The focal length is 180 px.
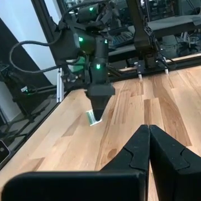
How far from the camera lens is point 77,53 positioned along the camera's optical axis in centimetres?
38.7

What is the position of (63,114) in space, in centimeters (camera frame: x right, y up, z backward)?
(-11.5, -4.6, -60.9)

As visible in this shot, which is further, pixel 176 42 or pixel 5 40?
pixel 176 42

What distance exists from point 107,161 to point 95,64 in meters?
0.214

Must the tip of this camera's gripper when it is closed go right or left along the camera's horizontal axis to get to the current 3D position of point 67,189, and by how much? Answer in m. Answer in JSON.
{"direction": "left", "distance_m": 0.037}

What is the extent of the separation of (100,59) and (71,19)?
0.341ft

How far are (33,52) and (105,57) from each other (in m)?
3.305

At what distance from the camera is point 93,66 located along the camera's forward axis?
42.6 centimetres

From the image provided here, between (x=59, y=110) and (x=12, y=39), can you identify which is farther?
(x=12, y=39)

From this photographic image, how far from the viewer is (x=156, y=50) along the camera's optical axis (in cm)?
67.8

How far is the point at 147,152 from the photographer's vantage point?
0.068 m

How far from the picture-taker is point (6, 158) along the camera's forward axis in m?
0.439

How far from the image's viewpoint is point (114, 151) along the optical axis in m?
0.361

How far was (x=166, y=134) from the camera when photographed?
0.085 metres

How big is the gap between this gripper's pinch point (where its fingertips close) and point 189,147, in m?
0.245

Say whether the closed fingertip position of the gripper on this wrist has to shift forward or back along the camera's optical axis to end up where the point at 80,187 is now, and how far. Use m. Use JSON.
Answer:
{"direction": "back", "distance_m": 0.069}

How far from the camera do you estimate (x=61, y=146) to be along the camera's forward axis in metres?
0.443

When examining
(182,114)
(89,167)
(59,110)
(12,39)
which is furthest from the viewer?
(12,39)

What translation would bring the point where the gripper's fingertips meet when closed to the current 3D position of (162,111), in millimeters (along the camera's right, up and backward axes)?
(127, -10, -333)

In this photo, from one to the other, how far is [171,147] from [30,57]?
12.157 feet

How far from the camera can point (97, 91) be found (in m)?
0.405

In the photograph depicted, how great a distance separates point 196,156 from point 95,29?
400mm

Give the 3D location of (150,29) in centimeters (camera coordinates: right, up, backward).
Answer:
(18.7, 26.8, -65.6)

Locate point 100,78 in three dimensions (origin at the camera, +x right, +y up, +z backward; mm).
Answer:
(2, 51, -429)

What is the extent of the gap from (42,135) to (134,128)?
0.849 feet

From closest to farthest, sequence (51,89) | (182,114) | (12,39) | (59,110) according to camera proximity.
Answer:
(182,114) < (59,110) < (51,89) < (12,39)

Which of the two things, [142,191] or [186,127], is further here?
[186,127]
